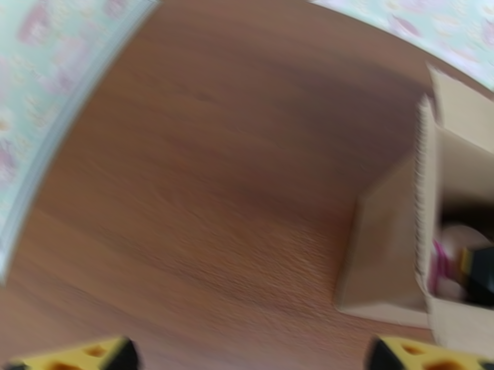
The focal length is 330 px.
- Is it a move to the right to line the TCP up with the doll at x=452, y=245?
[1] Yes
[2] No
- [1]
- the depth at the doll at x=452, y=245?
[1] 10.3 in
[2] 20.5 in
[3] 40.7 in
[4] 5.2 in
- [1]
